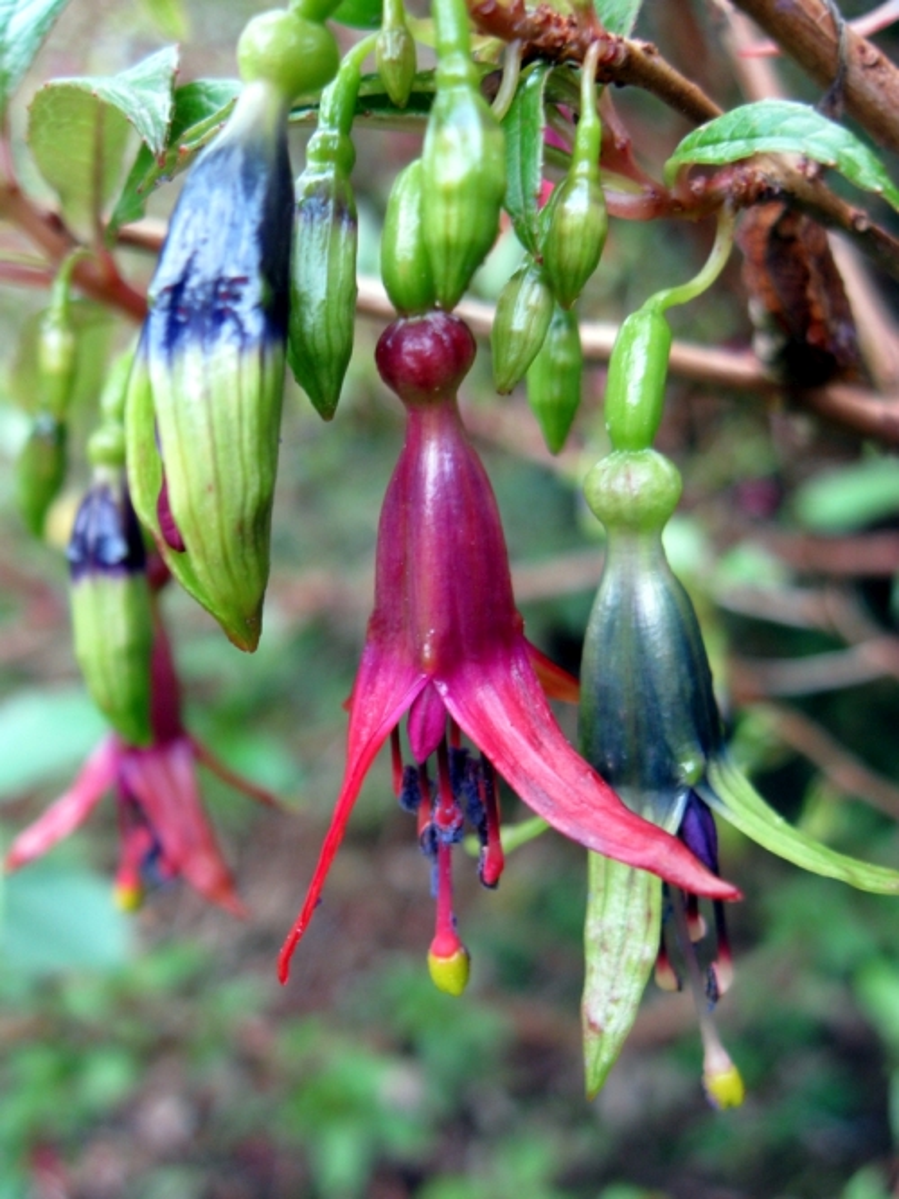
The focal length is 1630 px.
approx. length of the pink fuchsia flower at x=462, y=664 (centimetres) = 3.2
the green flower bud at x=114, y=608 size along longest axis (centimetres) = 1.7
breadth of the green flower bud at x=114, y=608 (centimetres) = 0.5
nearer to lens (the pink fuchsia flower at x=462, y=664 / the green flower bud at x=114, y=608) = pink fuchsia flower
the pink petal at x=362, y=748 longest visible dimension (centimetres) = 1.6
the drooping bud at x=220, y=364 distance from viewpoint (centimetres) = 7.0
